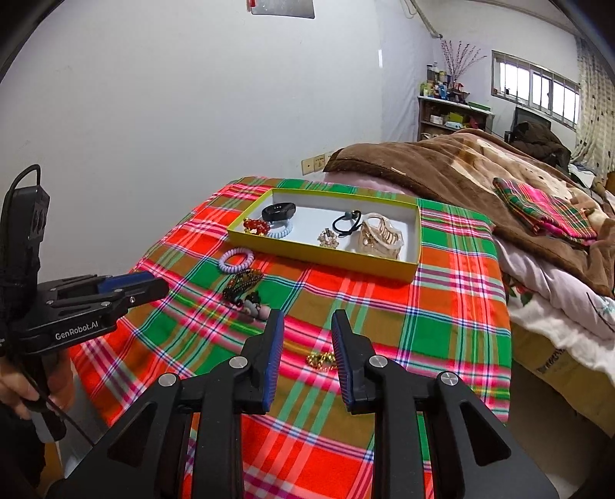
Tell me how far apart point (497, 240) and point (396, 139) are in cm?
172.2

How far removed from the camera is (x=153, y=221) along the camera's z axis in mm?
852

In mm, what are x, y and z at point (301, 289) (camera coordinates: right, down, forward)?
(-5, 39, 285)

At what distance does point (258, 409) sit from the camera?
0.065 metres

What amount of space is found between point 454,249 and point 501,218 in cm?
32.3

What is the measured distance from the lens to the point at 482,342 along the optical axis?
196 millimetres

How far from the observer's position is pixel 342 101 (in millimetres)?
1212

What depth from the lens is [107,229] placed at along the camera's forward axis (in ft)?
2.305

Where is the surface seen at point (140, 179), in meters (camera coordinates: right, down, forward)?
(-0.657, -0.310, 0.730)

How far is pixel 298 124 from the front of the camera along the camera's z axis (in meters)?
1.119

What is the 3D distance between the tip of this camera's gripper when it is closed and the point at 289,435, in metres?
0.120

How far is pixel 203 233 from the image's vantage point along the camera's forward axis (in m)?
0.400

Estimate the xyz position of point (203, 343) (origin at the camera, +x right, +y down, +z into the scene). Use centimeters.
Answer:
(-11.6, 9.7, 23.6)

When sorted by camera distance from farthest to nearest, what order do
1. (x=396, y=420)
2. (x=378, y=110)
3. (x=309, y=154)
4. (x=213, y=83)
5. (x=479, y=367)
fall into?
(x=378, y=110) → (x=309, y=154) → (x=213, y=83) → (x=479, y=367) → (x=396, y=420)

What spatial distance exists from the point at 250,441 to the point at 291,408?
0.050 m

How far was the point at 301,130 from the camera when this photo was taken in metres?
1.148

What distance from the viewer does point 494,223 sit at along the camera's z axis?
40.1cm

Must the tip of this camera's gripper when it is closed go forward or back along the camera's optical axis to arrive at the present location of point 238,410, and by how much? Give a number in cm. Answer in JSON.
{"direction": "back", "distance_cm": 6.7}

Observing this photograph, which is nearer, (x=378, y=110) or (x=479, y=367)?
(x=479, y=367)

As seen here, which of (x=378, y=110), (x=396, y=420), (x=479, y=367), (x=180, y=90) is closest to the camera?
(x=396, y=420)

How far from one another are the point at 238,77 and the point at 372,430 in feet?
3.863

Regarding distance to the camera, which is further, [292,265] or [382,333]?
[292,265]

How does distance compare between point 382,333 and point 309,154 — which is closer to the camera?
point 382,333

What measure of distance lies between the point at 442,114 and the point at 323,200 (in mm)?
2259

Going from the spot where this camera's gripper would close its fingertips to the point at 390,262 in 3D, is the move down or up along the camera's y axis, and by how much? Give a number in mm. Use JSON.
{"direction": "up", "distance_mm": 31}

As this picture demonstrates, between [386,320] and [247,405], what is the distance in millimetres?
207

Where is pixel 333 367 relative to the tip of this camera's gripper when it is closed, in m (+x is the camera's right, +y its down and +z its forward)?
(0.025, 0.068, 0.079)
